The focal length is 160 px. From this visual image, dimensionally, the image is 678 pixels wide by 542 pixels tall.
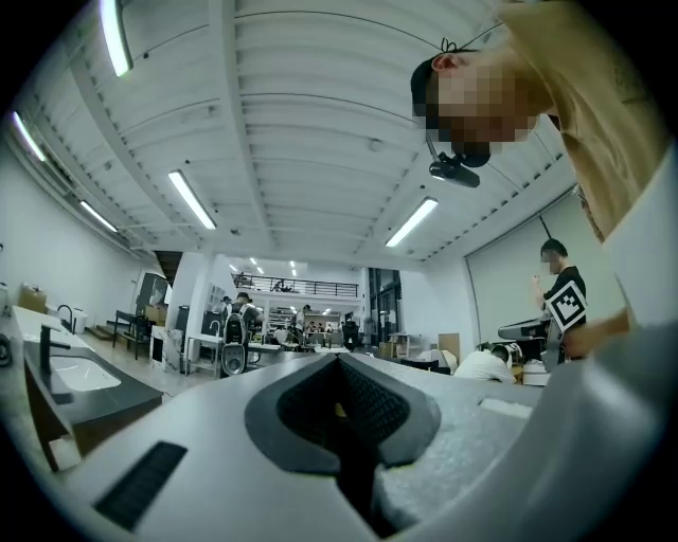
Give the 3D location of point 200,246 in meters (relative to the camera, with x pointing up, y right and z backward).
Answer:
(0.539, -2.923, -2.698)

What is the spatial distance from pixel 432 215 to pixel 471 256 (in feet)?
5.810

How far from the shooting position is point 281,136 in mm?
1252

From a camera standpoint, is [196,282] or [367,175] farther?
[196,282]

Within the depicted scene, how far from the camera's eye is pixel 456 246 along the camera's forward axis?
3.211 meters

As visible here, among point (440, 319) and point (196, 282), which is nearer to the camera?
point (196, 282)

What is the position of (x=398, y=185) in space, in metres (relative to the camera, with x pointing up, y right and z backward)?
(1.100, 0.740, -1.830)

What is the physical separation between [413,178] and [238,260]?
4228 millimetres

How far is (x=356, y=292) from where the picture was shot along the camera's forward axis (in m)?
4.759

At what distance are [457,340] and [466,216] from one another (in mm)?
2529

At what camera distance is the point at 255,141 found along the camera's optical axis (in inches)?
49.60

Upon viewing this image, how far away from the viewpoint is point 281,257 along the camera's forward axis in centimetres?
325.3

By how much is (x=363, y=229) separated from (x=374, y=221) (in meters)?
0.256

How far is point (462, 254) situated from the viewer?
306.1 cm

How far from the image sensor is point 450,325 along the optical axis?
10.045 feet

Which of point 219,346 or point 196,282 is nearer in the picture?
point 219,346

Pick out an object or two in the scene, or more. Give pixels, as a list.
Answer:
- sink counter (75, 376)

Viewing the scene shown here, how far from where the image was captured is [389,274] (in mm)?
5018
